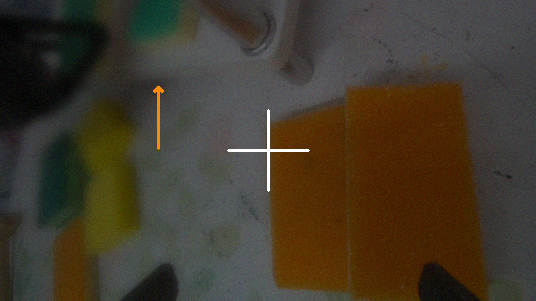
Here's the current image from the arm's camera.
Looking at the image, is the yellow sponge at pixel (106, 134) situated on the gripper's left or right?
left

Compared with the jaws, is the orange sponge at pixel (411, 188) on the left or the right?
right

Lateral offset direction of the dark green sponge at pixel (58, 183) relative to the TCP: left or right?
left

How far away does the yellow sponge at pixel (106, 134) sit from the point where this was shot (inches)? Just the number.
12.8

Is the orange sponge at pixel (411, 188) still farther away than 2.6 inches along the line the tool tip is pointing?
Nope.

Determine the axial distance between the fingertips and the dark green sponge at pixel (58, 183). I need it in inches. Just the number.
8.8

